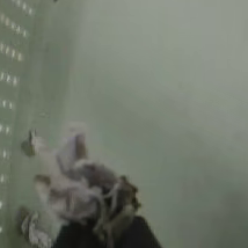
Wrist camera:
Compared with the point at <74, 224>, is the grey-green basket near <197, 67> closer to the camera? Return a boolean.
False
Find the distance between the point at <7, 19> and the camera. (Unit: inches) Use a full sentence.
In this image, the depth of the point at <7, 19> is roughly 9.2 in.
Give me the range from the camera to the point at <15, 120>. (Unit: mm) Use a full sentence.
Along the camera's viewing axis, the point at <15, 120> is 251 mm out.
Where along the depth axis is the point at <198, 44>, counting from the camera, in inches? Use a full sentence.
The point at <198, 44> lies at roughly 10.1 in from the camera.
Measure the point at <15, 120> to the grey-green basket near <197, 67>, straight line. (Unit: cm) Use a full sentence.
The vector from the point at <15, 120> to the grey-green basket near <197, 67> has a length of 8.5 cm.
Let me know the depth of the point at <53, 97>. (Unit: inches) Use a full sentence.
In this image, the depth of the point at <53, 97> is roughly 10.1 in.
